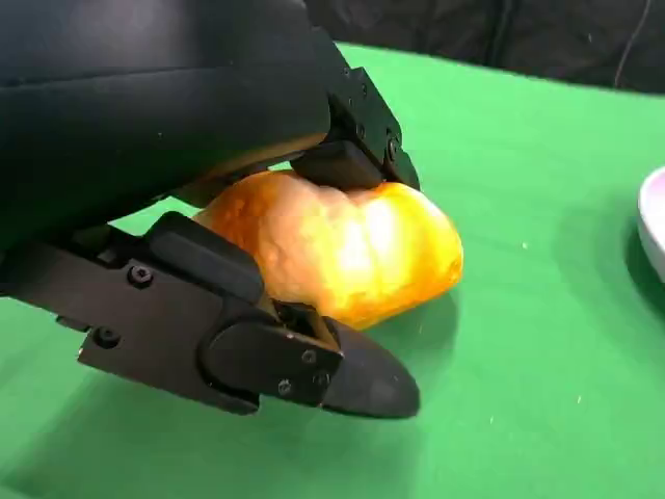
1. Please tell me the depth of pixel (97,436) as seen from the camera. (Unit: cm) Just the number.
13.3
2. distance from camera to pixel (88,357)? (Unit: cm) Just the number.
7.4
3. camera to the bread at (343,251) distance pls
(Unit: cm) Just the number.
12.7
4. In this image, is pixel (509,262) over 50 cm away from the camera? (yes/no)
No
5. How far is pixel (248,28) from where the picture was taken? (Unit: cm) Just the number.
7.4
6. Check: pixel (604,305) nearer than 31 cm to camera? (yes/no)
Yes
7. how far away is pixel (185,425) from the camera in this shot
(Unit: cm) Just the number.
13.8
